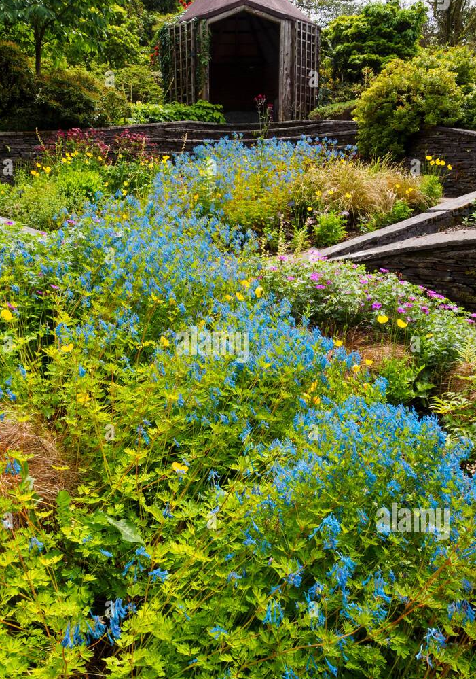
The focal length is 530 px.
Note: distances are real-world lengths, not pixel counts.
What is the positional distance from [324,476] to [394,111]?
10.9m

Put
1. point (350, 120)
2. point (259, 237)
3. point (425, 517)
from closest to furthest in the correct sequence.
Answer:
1. point (425, 517)
2. point (259, 237)
3. point (350, 120)

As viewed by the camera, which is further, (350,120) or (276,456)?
(350,120)

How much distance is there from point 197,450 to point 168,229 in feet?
11.0

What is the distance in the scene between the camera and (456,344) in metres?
4.19

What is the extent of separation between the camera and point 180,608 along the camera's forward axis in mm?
1644

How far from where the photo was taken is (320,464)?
7.00 ft

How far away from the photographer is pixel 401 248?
6.46 metres

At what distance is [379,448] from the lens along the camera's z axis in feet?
7.18

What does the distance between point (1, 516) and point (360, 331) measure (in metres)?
3.76

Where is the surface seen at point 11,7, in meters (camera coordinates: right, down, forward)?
(-4.43, -6.44, 10.70)

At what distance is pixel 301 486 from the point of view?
2005mm

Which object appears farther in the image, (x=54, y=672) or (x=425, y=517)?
(x=425, y=517)

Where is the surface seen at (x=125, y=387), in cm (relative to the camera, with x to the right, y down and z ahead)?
(-57, 24, 269)

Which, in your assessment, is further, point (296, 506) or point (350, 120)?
point (350, 120)

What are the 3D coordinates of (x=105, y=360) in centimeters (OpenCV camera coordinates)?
(-85, 14, 339)

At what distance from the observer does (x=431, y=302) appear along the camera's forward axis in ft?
17.5

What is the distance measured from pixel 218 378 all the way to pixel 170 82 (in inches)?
649

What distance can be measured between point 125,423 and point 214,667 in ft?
4.26

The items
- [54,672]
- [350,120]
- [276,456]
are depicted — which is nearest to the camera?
[54,672]

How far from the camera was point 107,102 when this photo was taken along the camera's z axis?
39.8 ft

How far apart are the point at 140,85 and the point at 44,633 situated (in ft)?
58.5

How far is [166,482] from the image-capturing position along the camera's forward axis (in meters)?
2.67
